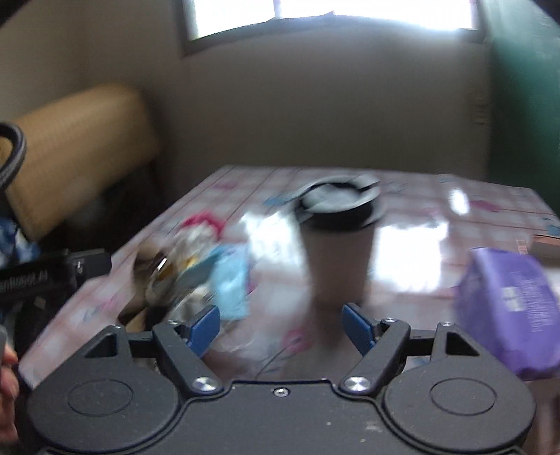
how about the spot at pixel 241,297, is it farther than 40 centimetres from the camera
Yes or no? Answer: No
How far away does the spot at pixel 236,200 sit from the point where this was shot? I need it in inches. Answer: About 19.3 inches
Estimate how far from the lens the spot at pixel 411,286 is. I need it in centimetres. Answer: About 26.0 centimetres
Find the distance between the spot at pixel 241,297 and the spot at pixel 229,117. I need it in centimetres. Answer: About 103.0 centimetres
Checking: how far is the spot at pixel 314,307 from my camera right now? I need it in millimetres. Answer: About 260 millimetres
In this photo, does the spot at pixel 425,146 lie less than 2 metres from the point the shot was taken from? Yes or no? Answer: Yes
